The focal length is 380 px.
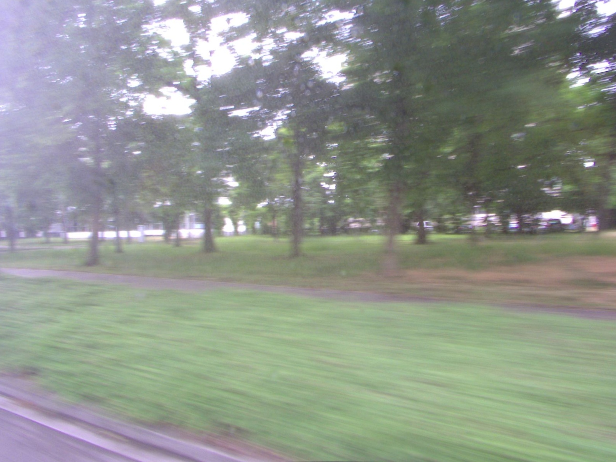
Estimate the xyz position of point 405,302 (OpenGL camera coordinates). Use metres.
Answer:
(1.78, -1.25, -6.75)

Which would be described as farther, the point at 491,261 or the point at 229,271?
the point at 229,271

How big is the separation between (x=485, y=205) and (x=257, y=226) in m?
31.8

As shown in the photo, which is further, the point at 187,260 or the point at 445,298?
the point at 187,260

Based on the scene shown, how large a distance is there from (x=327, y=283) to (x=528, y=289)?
4242mm

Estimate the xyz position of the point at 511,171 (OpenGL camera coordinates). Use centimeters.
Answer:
(722, 204, -1303)

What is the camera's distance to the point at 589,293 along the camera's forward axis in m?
6.62

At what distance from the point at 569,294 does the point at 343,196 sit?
7.88m

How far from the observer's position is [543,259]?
1042 cm

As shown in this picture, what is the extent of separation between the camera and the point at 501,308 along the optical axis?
5986 millimetres

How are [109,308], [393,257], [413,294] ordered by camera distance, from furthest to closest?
[393,257] > [413,294] > [109,308]

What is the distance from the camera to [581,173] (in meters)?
24.7

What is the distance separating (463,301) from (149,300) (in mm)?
5251

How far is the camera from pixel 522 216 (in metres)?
31.1

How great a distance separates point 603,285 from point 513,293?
6.22ft

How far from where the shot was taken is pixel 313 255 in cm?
1541

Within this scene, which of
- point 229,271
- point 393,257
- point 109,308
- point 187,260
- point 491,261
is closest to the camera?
point 109,308

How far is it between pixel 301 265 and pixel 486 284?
5.93m

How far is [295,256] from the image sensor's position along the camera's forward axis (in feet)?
51.0

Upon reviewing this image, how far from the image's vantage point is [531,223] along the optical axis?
114 ft

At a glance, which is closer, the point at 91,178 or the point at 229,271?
the point at 229,271

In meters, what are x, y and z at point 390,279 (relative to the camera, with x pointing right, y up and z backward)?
(1.97, -1.11, -8.84)

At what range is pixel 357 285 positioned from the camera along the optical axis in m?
8.39
